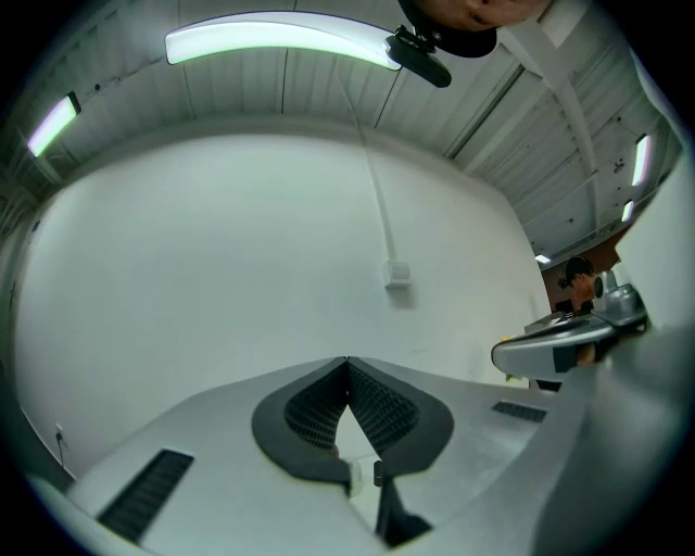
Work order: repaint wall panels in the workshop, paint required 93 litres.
Input: Identify whichever of the white wall near (216, 260) and the spot at pixel (484, 341) lies farther from the camera.
Output: the spot at pixel (484, 341)
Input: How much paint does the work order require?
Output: The work order requires 93 litres of paint.
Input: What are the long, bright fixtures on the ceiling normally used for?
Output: They are normally used to light the room.
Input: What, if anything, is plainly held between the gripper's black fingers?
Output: Nothing is plainly held between the black fingers.
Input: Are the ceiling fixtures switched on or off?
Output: They are switched on.
